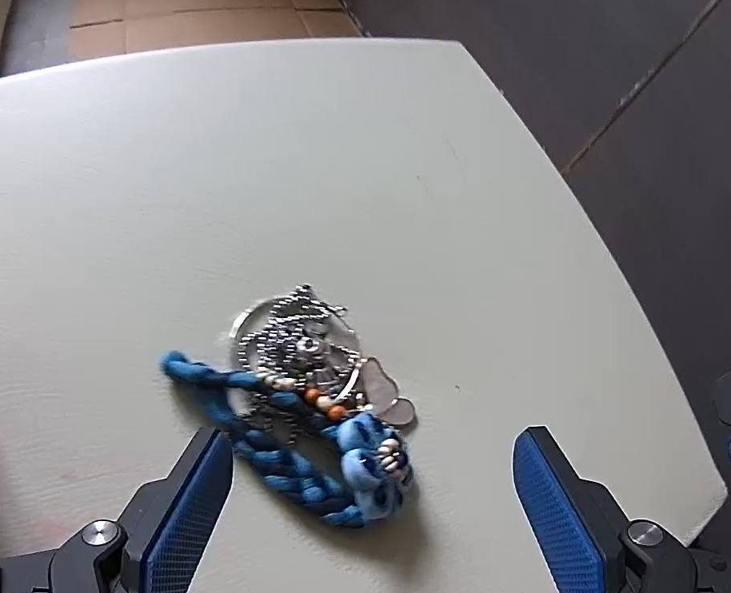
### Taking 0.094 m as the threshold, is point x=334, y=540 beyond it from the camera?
yes

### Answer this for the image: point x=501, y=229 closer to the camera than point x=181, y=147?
no

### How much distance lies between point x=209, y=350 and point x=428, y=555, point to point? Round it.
0.11 m

